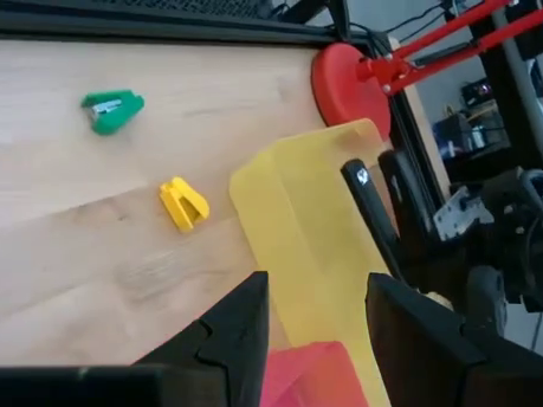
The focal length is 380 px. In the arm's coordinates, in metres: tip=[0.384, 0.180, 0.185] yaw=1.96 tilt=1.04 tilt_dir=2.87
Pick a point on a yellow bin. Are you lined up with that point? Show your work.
Yellow bin: pixel (291, 244)
Where the gripper would land if it went straight down: (75, 332)
Error right in the picture ≈ 0.132 m
Error up in the picture ≈ 0.076 m
Picture right, in the arm's axes = (cos(yaw), sin(yaw)) = (cos(1.96), sin(1.96)) = (-0.379, 0.925)
Picture up, in the arm's axes = (-sin(yaw), cos(yaw)) = (-0.925, -0.379)
Move = error right × picture right + error up × picture up = 0.132 × (-0.379, 0.925) + 0.076 × (-0.925, -0.379) = (-0.120, 0.093) m
Goal = tip + move = (0.384, 0.180) + (-0.120, 0.093) = (0.264, 0.273) m
Length of the move = √((-0.120)² + 0.093²) = 0.152 m
Lined up (within 0.02 m)? 0.152 ≥ 0.02, so no
